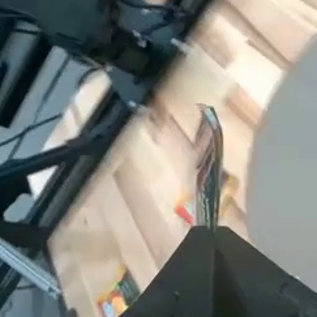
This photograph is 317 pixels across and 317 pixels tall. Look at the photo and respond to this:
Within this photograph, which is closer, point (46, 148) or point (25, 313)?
point (46, 148)

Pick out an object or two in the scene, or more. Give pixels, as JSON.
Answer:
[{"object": "tea sachet", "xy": [207, 171]}]

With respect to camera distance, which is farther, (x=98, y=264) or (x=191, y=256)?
(x=98, y=264)

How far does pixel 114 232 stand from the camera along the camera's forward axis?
61.2 centimetres

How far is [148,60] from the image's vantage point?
0.608 metres

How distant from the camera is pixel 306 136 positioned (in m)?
0.418

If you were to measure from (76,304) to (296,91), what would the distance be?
17.41 inches

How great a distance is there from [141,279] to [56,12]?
351 millimetres

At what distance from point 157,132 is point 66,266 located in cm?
27.4

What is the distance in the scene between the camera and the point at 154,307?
0.209ft

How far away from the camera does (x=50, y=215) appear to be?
2.409ft

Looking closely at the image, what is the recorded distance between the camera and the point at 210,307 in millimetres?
65

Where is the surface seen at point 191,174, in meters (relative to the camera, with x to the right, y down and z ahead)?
(0.041, 0.020, 0.525)

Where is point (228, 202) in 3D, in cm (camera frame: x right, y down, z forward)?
(7.9, 5.0, 47.0)

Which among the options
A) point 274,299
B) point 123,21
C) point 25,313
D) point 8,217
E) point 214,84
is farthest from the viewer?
point 25,313

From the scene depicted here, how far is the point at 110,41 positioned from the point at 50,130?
334 millimetres

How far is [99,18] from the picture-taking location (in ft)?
1.759

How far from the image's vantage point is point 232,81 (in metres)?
0.513
